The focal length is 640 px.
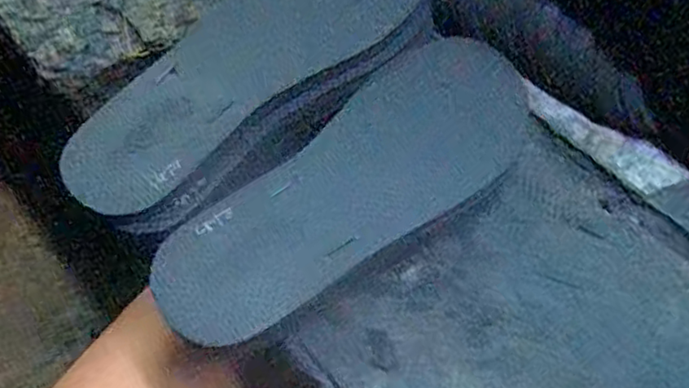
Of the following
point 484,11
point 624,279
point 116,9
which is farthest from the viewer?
point 116,9

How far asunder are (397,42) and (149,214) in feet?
0.66

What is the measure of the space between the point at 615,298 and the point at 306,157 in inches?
8.40

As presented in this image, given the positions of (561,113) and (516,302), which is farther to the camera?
(561,113)

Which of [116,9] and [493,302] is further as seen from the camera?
[116,9]

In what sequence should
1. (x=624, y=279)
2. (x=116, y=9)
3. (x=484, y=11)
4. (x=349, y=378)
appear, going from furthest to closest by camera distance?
(x=116, y=9)
(x=484, y=11)
(x=624, y=279)
(x=349, y=378)

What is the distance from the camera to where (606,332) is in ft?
1.29

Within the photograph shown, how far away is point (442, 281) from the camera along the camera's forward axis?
15.75 inches

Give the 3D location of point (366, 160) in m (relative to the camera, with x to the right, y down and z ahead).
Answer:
(0.014, -0.021, 0.406)

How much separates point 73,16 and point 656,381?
49.2 cm

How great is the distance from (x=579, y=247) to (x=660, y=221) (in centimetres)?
5.9

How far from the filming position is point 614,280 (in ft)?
1.35

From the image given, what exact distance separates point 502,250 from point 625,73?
0.542ft

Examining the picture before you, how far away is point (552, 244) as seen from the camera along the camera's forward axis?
0.42 m

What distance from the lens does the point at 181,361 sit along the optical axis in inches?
18.18

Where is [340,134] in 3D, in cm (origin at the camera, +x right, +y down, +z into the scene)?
(-0.3, -3.7, 40.6)

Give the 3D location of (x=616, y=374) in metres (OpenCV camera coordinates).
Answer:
(0.161, 0.107, 0.378)

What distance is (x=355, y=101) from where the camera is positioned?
416 mm

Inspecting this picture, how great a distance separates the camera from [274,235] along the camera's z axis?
1.205ft

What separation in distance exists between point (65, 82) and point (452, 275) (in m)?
0.32

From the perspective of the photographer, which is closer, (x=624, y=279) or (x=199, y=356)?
(x=624, y=279)

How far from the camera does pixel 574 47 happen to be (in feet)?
1.50

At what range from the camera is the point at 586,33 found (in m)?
0.45
